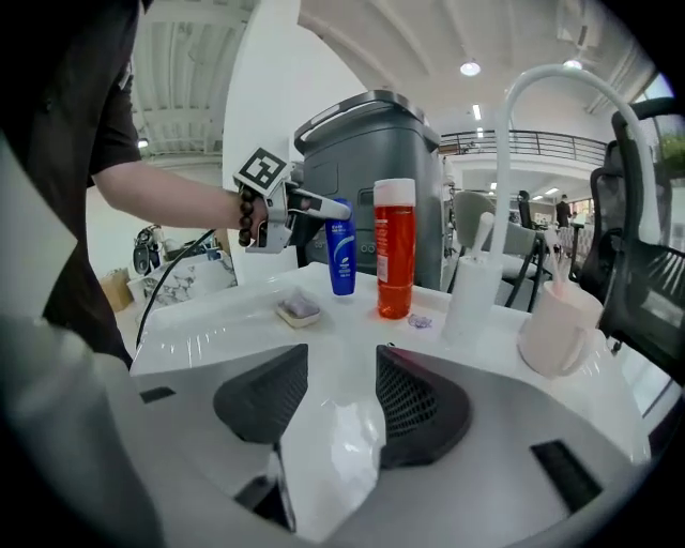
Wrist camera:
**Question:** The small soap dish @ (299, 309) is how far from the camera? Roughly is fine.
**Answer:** About 34 centimeters.

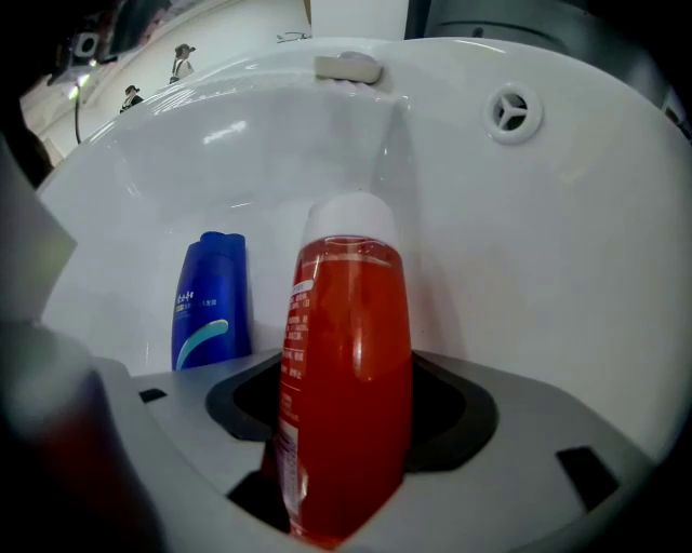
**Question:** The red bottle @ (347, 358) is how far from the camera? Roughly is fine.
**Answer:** About 5 centimeters.

